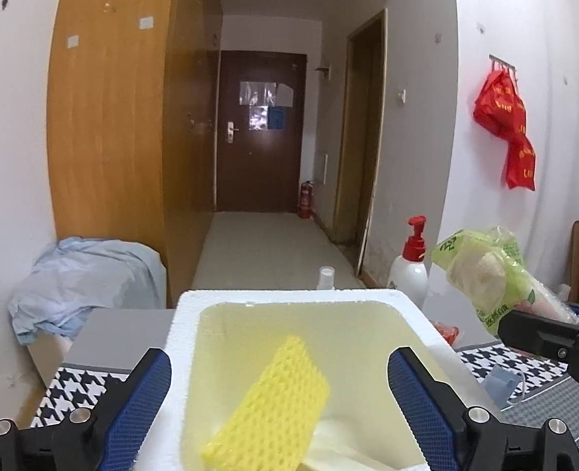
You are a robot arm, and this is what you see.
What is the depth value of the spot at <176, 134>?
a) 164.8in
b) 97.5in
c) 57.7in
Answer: c)
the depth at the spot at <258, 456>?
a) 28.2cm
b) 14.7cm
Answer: b)
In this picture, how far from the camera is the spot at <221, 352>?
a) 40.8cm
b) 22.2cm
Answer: b)
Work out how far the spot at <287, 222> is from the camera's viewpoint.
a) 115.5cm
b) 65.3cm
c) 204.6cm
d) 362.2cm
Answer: d)
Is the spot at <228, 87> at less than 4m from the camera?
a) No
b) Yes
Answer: b)
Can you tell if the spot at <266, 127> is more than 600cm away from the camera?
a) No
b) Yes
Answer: a)
